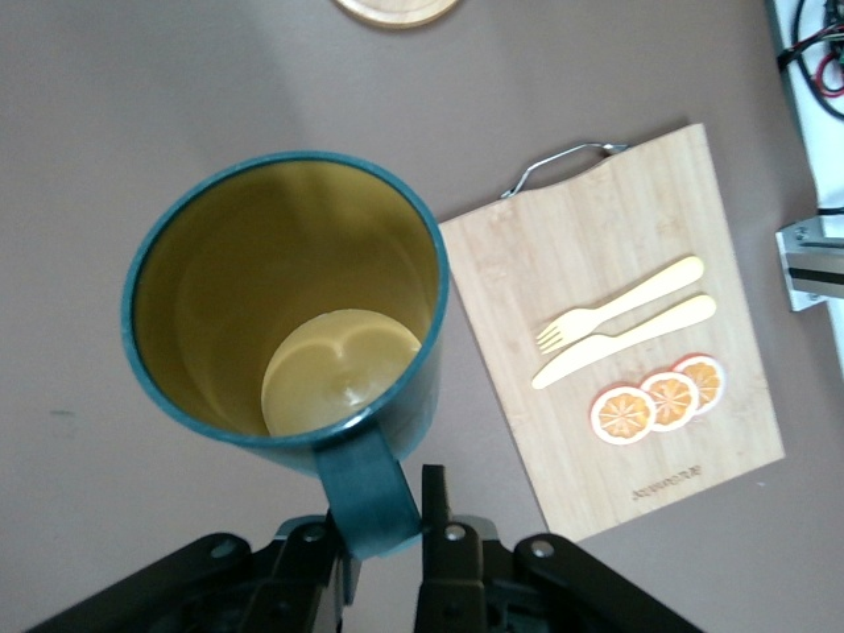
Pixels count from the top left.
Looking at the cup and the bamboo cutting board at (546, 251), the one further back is the bamboo cutting board.
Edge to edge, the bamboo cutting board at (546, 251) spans 24 cm.
